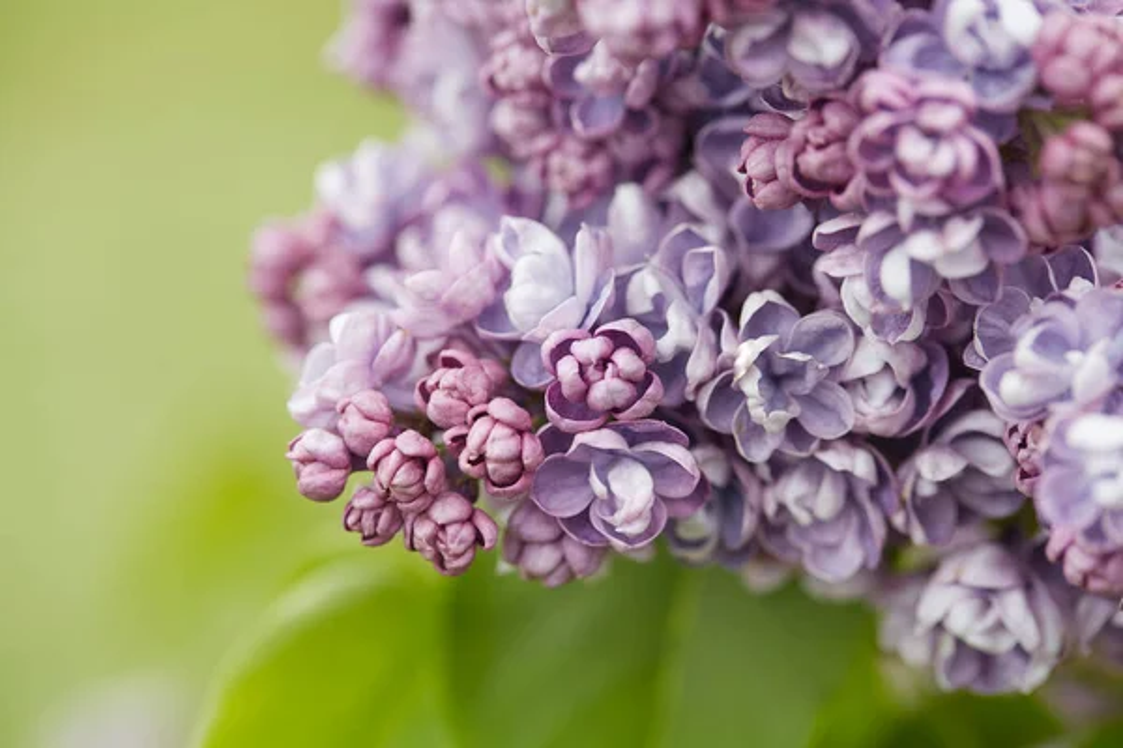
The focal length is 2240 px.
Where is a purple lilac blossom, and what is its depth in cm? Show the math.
Position in the image: (977, 623)
Opposite edges: (889, 608), (1064, 636)
Size in the image = √((1064 − 889)² + (636 − 608)²) = 177 px
True size ≈ 1.9 cm
Depth = focal length × true size ÷ size in the image = 2240 × 1.9 ÷ 177 = 24.0 cm
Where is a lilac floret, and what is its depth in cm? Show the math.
Position in the image: (618, 481)
Opposite edges: (532, 487), (700, 477)
Size in the image = √((700 − 532)² + (487 − 477)²) = 168 px
True size ≈ 1.7 cm
Depth = focal length × true size ÷ size in the image = 2240 × 1.7 ÷ 168 = 22.7 cm
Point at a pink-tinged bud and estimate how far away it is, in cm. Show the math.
Position in the image: (601, 376)
Opposite edges: (547, 399), (654, 352)
Size in the image = √((654 − 547)² + (399 − 352)²) = 117 px
True size ≈ 1.2 cm
Depth = focal length × true size ÷ size in the image = 2240 × 1.2 ÷ 117 = 23.0 cm
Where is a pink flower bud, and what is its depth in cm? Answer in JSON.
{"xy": [498, 447], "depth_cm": 21.7}
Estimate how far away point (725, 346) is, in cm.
22.8
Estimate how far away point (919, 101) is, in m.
0.204
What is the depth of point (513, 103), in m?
0.247
